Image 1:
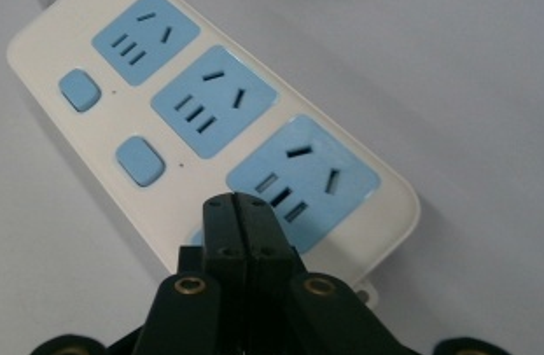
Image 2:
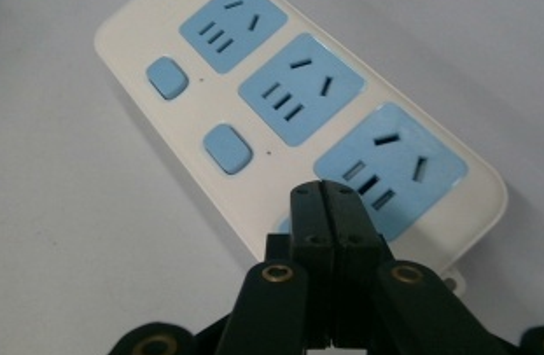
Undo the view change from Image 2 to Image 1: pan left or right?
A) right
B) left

B

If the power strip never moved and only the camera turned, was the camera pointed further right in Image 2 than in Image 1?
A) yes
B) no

B

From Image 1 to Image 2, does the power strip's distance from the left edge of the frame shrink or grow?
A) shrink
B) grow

B

